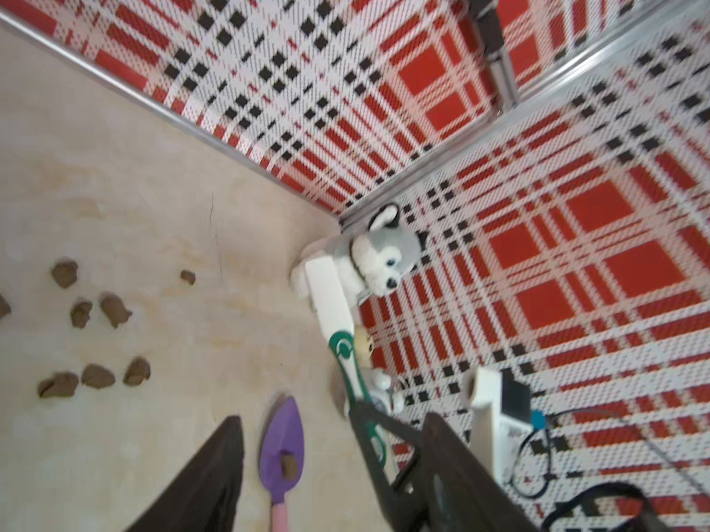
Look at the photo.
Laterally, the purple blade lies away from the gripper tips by 6.3 cm to the left.
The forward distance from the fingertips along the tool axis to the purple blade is 19.3 cm.
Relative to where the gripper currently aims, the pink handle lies 6.0 cm to the left and 31.6 cm down.
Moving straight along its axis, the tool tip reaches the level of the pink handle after 12.9 cm.
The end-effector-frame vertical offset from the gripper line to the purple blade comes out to 28.9 cm down.
